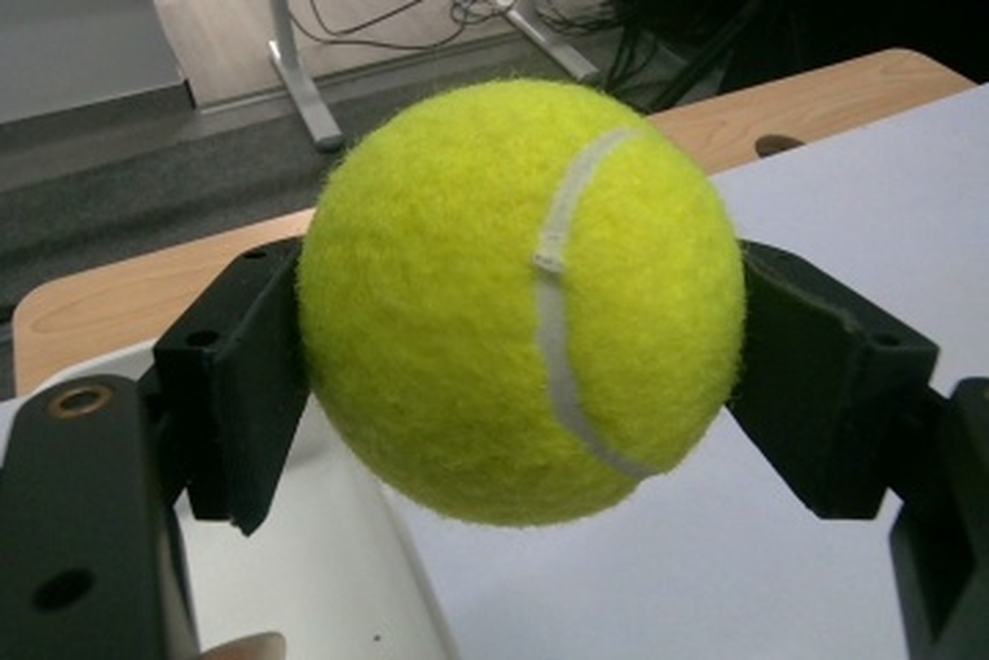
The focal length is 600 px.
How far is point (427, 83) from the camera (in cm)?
173.2
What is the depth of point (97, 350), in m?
0.333
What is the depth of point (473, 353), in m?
0.076
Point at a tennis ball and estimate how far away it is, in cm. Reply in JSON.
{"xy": [523, 268], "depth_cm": 7.4}
